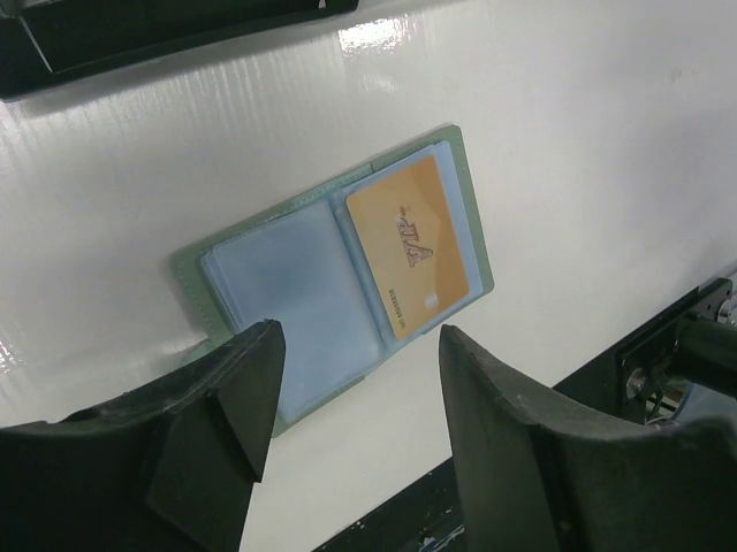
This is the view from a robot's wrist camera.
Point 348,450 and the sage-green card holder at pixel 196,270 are 0.138 meters apart.
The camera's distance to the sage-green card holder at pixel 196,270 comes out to 0.194 meters.
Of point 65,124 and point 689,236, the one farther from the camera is point 689,236.
